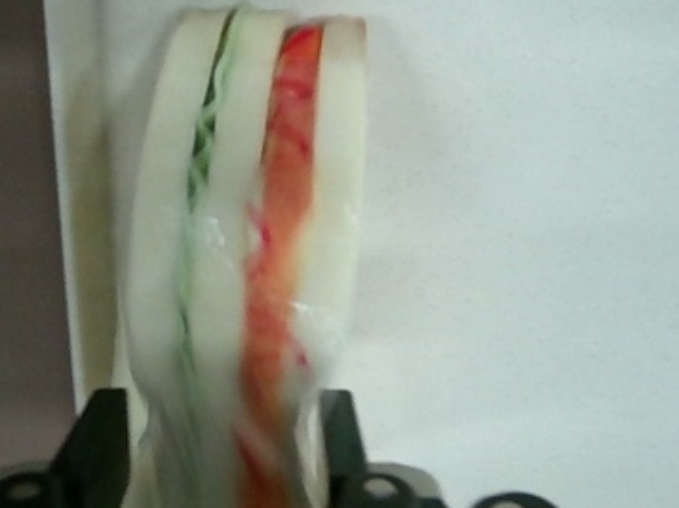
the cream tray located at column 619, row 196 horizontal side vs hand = Right
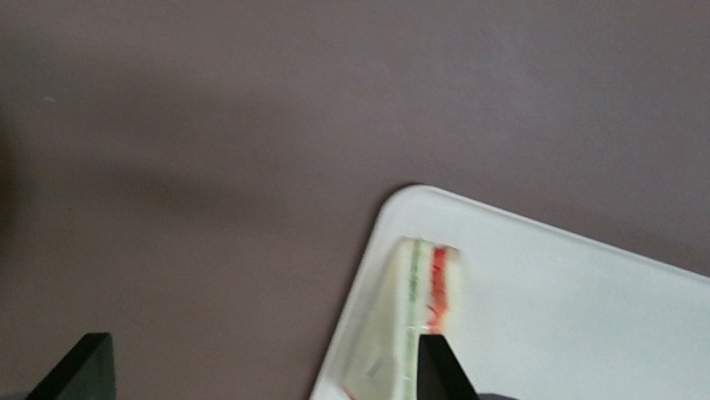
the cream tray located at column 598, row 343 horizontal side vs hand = Right
